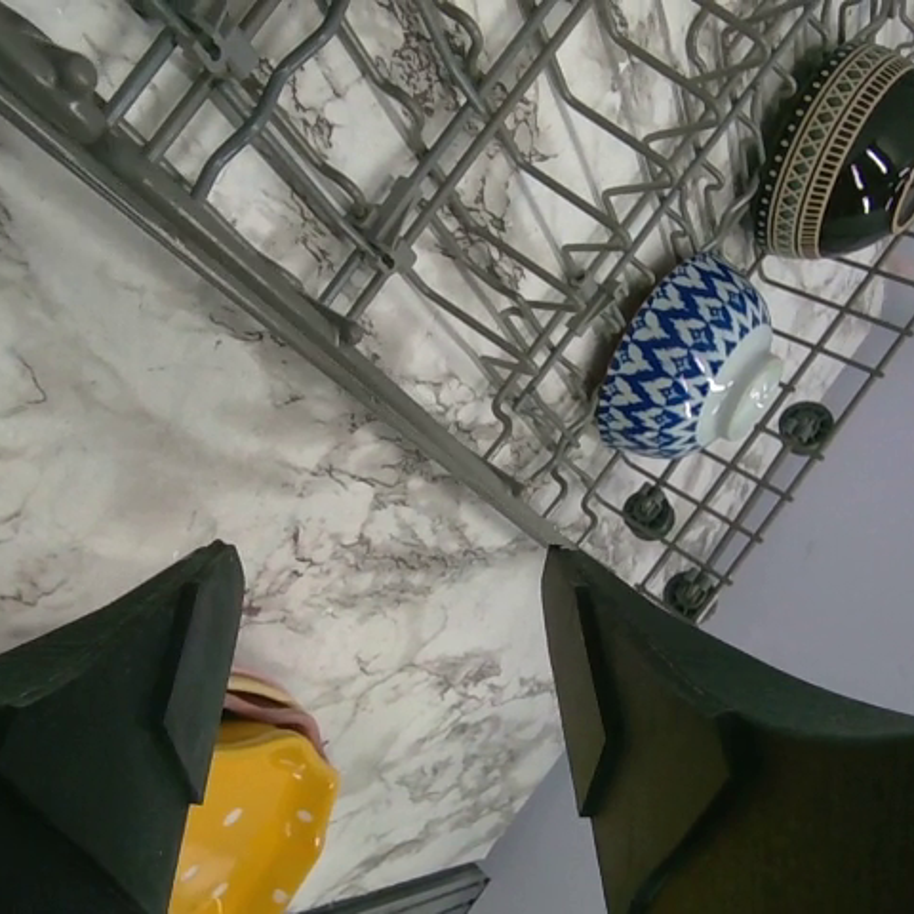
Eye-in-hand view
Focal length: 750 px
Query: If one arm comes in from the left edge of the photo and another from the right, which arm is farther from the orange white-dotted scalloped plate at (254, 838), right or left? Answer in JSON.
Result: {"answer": "right"}
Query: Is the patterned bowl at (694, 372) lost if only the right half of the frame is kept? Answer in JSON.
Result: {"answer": "no"}
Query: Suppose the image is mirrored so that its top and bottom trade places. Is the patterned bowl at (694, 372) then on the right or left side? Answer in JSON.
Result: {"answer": "right"}
